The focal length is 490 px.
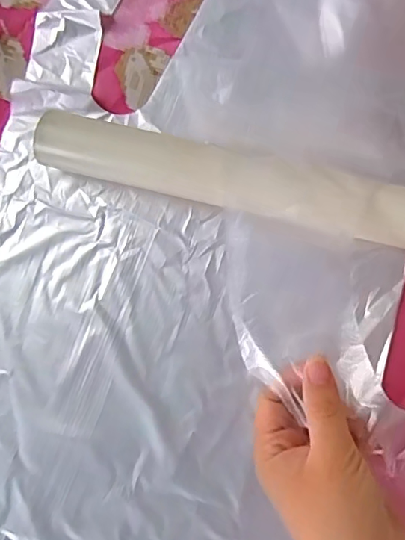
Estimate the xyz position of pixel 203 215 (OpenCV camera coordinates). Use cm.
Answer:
(0.2, -4.0, 34.3)

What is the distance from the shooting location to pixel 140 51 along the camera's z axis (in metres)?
0.360

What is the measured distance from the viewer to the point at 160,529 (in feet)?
1.073

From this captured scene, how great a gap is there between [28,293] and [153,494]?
0.153 meters

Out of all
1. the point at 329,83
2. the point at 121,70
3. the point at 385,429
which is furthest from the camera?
the point at 121,70

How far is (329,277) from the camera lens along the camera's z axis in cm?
32.8

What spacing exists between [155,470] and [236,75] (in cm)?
27.2

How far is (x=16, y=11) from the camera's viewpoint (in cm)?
37.3

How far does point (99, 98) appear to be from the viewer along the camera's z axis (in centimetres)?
35.8

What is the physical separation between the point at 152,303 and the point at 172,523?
0.134 meters

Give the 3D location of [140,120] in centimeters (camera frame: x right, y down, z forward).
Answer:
(-4.5, -11.2, 35.5)

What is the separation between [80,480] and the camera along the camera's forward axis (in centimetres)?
33.4

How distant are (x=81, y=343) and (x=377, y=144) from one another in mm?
245

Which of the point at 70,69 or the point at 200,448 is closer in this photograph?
the point at 200,448

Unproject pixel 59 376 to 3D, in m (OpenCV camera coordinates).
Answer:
(-0.092, 0.067, 0.343)

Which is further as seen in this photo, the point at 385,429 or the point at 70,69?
the point at 70,69

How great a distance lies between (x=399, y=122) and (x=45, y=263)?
0.268m

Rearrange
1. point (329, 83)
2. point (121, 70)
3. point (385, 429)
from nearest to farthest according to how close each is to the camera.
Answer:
point (385, 429) → point (329, 83) → point (121, 70)

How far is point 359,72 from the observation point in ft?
1.072

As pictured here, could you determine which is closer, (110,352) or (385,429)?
(385,429)

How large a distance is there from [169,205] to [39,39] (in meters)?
0.165

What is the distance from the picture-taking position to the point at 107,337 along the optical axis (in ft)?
1.122

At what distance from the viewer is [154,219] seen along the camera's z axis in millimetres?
347
